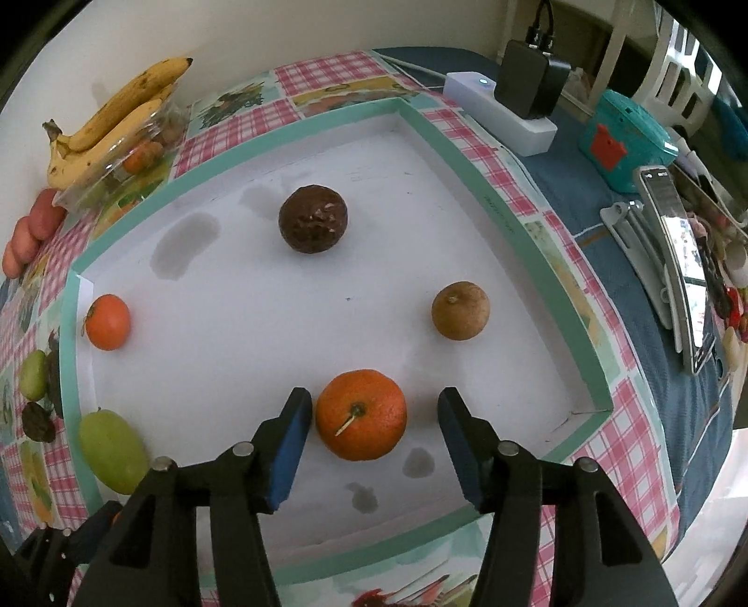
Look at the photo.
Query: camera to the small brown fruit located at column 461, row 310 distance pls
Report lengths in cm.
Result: 11.5 cm
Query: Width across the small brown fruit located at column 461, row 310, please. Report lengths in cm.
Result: 2.7 cm
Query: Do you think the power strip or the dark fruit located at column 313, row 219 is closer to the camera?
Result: The dark fruit
